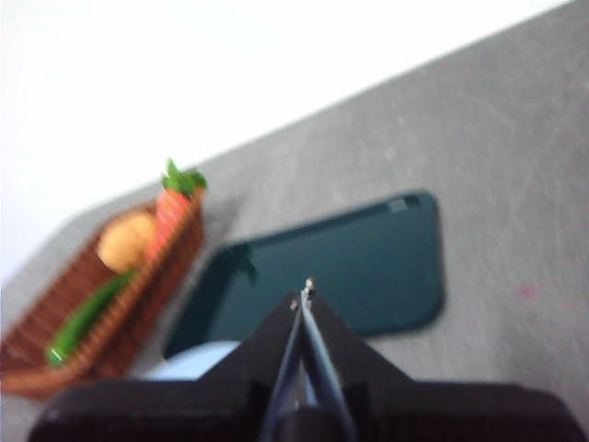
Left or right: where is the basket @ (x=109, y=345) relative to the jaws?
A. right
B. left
B. left
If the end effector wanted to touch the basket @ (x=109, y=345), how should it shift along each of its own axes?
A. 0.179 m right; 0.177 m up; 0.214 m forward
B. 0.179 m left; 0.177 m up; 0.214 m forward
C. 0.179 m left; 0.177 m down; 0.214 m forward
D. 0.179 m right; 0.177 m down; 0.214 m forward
C. 0.179 m left; 0.177 m down; 0.214 m forward
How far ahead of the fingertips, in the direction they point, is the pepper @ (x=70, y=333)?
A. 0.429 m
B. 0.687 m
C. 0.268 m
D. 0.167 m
C. 0.268 m
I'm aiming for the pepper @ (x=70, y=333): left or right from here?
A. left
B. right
A. left
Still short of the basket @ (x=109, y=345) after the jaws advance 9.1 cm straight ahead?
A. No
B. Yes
B. Yes
